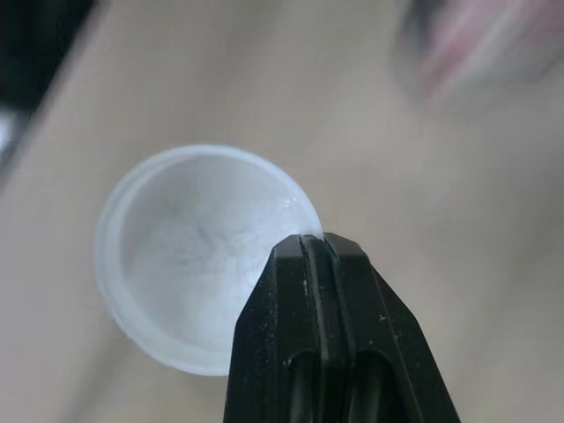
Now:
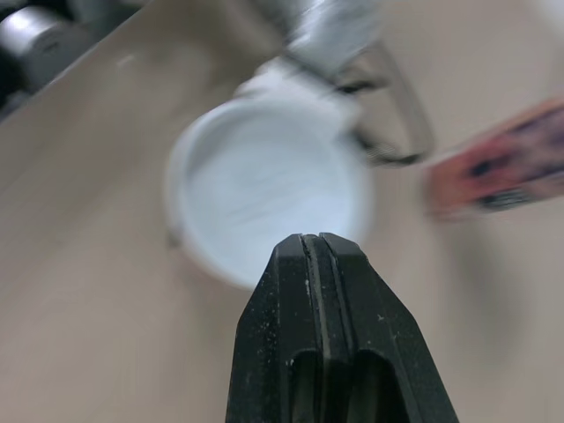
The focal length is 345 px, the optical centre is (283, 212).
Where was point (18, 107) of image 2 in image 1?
out of view
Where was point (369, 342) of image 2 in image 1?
on the gripper
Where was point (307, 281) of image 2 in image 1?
on the gripper
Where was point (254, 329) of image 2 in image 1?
on the gripper
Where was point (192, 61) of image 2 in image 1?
out of view
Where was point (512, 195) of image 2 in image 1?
out of view
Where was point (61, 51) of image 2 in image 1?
out of view
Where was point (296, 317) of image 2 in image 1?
on the gripper
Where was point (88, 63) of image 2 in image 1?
out of view
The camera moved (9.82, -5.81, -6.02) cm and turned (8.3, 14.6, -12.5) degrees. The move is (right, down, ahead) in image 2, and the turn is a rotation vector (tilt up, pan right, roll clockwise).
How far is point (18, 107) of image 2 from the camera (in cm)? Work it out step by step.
Match in image 1: out of view, so can't triangulate
Estimated depth: about 22.9 cm
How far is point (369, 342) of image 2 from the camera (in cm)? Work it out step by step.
Match in image 1: it moves with the camera, so can't triangulate
Estimated depth: about 5.8 cm
